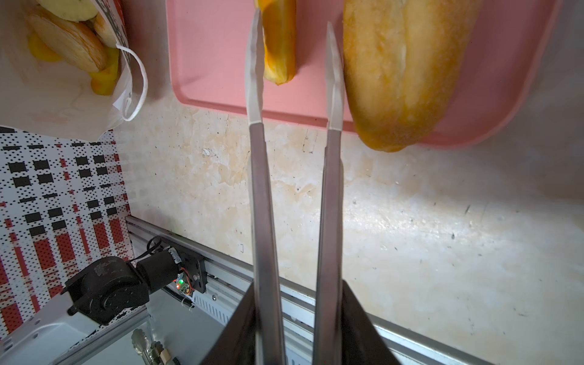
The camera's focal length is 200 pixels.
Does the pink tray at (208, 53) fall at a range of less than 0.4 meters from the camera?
yes

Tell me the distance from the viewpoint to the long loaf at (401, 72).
0.106 meters

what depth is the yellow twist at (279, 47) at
0.159 meters

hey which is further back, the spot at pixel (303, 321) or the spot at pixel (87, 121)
the spot at pixel (87, 121)

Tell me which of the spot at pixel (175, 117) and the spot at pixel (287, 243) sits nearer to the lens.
the spot at pixel (287, 243)

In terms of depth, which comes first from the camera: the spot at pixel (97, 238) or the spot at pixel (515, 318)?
the spot at pixel (515, 318)

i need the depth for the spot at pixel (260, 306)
0.070 meters

